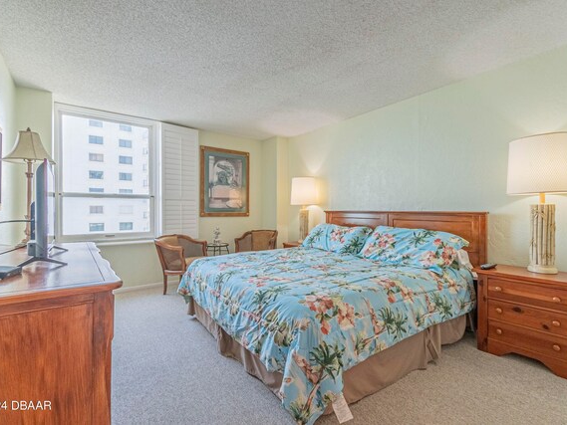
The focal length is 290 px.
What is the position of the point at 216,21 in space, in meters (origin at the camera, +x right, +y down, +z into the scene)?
(-0.47, -1.35, 2.08)

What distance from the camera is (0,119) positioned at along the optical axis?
8.37ft

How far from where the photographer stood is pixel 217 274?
8.24ft

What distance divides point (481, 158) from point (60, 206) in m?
4.94

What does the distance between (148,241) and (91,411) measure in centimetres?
358

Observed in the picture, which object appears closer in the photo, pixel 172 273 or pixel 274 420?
pixel 274 420

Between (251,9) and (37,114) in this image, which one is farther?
(37,114)

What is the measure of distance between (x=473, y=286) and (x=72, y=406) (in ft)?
9.63

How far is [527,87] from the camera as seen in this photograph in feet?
8.38

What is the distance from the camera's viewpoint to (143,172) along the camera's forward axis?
14.7 ft

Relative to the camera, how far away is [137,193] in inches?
174

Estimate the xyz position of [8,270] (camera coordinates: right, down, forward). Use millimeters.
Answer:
(-1038, 218, 1133)

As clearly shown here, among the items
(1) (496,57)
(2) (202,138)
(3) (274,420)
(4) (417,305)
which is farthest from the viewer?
(2) (202,138)

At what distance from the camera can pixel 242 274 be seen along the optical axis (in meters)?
2.39

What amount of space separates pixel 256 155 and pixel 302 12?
12.0 ft

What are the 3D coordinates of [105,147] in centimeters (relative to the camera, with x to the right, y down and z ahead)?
(-248, -90, 415)

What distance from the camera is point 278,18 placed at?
2.04 metres

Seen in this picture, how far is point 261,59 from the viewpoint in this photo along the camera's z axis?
101 inches

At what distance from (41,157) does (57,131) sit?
6.31 feet

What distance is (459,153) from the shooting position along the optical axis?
302 centimetres

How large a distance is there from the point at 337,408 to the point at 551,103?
2925mm

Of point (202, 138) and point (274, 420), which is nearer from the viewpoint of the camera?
point (274, 420)

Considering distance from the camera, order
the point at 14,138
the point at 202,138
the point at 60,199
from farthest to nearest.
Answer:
the point at 202,138 > the point at 60,199 > the point at 14,138
